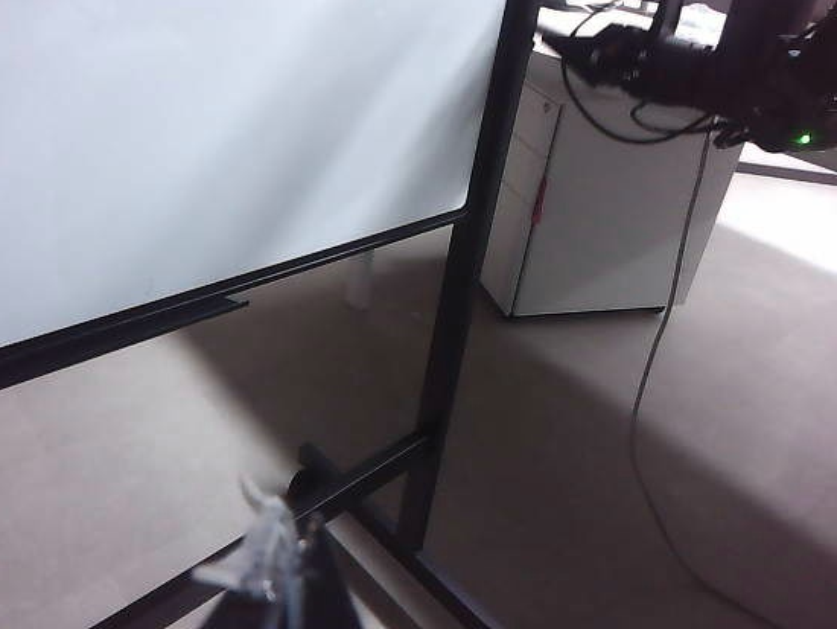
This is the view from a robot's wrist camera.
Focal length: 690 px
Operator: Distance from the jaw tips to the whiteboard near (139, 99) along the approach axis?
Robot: Roughly 0.375 meters
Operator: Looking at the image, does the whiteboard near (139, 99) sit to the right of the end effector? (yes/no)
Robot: No
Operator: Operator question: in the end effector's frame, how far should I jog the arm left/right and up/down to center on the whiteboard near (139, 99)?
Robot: 0.138 meters left, 0.043 meters down
